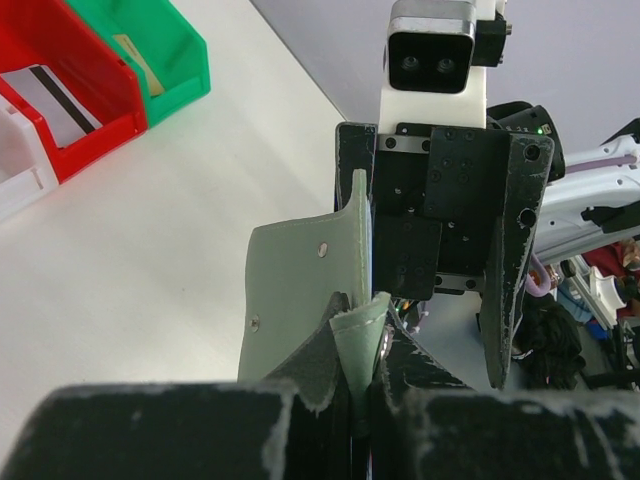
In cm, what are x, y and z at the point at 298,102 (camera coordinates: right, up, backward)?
(-3.5, 23.7, -75.3)

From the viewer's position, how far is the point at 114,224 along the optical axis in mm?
479

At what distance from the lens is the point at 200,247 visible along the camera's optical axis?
53.2cm

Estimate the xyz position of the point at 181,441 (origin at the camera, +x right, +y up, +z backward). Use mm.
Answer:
(-10, -14, -32)

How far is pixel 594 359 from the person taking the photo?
355.9 centimetres

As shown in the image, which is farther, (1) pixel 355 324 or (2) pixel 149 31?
(2) pixel 149 31

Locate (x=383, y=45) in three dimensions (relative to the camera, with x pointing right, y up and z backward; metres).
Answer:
(0.119, 0.361, -0.793)

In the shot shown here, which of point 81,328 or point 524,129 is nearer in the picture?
point 524,129

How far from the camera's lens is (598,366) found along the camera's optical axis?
355.4 cm

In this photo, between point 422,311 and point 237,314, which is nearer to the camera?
point 237,314

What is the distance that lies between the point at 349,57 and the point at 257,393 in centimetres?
88.3

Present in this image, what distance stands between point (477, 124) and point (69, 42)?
0.439m

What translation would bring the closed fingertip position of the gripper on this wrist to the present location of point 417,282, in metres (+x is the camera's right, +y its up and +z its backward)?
(0.041, -0.005, -0.095)

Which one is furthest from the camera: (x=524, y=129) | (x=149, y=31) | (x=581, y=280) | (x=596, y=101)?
(x=581, y=280)

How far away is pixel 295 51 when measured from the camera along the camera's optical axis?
2.879ft

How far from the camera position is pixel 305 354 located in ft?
0.294

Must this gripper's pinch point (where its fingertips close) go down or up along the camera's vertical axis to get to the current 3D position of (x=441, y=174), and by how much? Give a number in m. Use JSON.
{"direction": "up", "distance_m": 0.054}

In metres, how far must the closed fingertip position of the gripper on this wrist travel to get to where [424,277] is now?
0.104

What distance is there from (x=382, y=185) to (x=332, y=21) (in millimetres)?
687

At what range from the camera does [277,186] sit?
0.649 m

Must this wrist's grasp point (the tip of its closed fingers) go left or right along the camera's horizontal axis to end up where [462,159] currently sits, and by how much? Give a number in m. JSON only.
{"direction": "right", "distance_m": 0.060}

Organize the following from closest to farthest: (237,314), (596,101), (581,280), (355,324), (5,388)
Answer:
(355,324), (5,388), (237,314), (596,101), (581,280)

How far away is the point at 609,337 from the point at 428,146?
4639mm

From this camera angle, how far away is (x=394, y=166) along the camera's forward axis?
0.234m

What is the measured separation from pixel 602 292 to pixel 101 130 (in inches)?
59.74

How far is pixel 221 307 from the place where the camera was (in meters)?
0.521

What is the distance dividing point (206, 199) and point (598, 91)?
646mm
